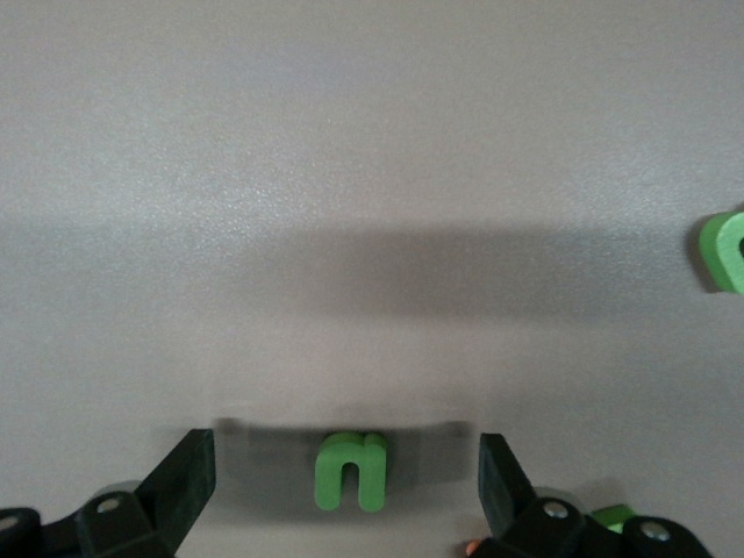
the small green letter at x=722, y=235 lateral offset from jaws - 11.8 centimetres to the right
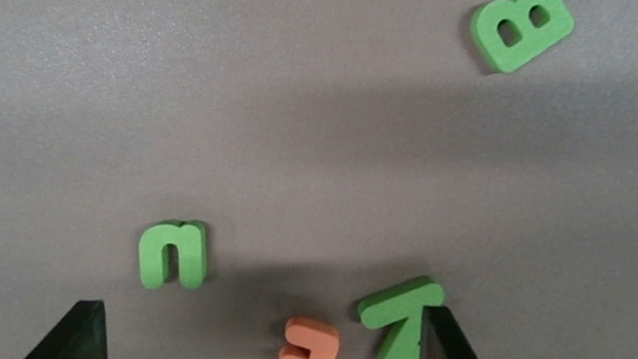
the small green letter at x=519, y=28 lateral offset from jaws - 8.8 centimetres to the right
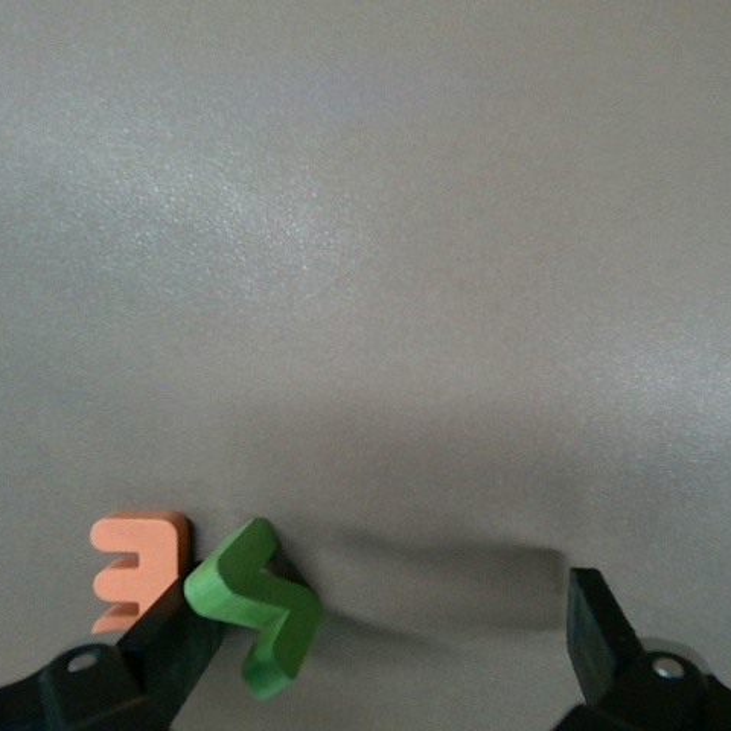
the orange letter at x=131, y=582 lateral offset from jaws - 6.3 centimetres to the left
